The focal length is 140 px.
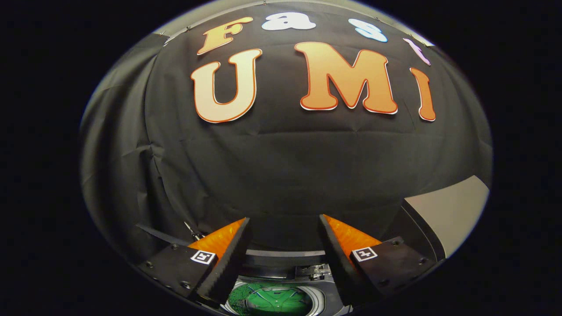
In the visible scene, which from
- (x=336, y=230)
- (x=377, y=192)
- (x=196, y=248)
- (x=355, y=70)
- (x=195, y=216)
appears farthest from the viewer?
(x=195, y=216)

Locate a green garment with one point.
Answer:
[274, 299]

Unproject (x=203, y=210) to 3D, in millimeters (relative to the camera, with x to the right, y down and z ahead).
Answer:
(-423, 275, 627)

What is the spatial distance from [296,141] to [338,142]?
0.451 feet

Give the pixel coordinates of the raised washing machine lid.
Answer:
(448, 211)

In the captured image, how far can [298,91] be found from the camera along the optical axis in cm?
39.9

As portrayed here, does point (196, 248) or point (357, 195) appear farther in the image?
point (357, 195)

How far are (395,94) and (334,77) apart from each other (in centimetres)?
25.6

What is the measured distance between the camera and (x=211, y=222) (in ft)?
2.141

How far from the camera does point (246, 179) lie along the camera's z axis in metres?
0.527

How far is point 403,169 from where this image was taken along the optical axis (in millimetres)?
450

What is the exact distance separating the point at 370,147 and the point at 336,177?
17.5 centimetres

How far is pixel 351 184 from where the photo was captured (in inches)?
19.32

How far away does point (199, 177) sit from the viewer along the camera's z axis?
21.91 inches

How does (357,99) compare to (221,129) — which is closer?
(357,99)

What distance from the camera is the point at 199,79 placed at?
408 millimetres

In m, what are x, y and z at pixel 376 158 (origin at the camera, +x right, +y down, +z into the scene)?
(0.330, -0.023, 0.448)

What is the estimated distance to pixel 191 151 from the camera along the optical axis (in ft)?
1.695

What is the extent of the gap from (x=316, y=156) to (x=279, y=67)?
372 millimetres
